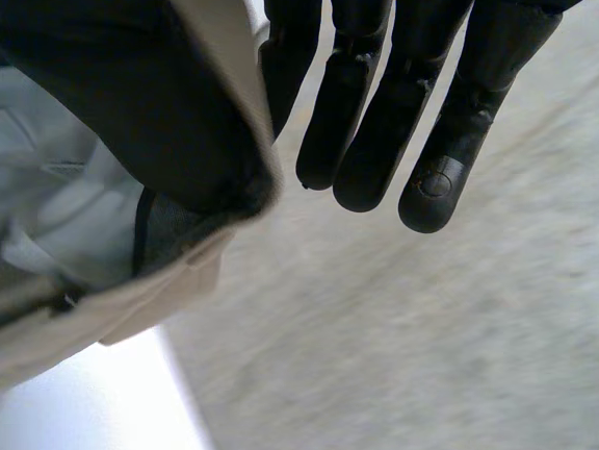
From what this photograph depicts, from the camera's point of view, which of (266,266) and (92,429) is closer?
(92,429)

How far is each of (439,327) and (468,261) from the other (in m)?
0.103

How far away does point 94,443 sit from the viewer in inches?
18.08

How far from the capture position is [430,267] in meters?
0.607

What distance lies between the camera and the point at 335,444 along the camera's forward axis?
574mm

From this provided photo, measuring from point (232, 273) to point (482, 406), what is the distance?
43.2 centimetres

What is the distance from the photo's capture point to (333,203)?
699mm

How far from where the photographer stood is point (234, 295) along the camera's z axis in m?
0.710

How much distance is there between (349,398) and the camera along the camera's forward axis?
0.587 meters

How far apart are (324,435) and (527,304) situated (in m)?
0.333

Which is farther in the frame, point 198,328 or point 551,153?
point 198,328

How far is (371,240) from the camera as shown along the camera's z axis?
0.654 metres

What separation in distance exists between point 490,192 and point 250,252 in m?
0.403

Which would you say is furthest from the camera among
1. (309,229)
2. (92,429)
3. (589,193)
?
(309,229)

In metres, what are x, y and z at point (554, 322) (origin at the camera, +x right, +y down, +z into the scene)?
(0.331, 0.126, 0.528)

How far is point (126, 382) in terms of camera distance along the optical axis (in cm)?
57.1

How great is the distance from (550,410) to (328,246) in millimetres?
370

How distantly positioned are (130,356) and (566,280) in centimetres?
62.7

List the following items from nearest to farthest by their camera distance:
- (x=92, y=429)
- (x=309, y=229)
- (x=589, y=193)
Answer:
(x=92, y=429)
(x=589, y=193)
(x=309, y=229)

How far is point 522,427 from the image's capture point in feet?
1.652

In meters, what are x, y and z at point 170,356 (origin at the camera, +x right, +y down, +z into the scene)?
(-0.224, 0.228, 0.710)

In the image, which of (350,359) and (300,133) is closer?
(350,359)

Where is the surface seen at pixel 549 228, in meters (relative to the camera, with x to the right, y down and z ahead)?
(0.349, 0.005, 0.566)
